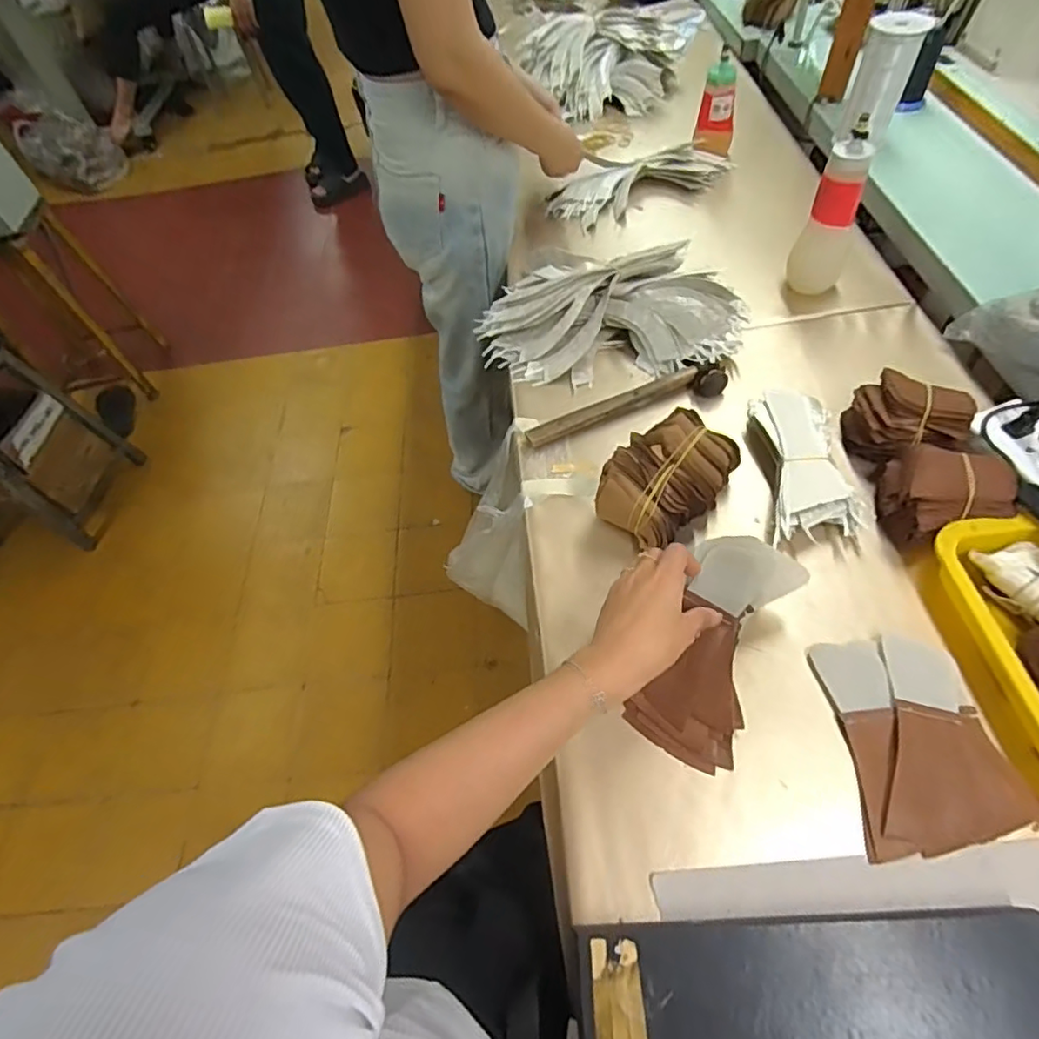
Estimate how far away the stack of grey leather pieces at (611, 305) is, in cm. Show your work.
Endpoints: (480, 346), (744, 301)
Actual size ≈ 35.1 cm
Apparent size = √((744 - 480)² + (346 - 301)²) = 268 px
Focal length ≈ 580 px
Distance = focal length × actual size / apparent size = 580 × 35.1 / 268 = 76.0 cm
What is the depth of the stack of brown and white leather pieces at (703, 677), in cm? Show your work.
Endpoints: (766, 543), (671, 756)
Actual size ≈ 19.8 cm
Apparent size = √((766 - 671)² + (756 - 543)²) = 233 px
Distance = focal length × actual size / apparent size = 580 × 19.8 / 233 = 49.3 cm
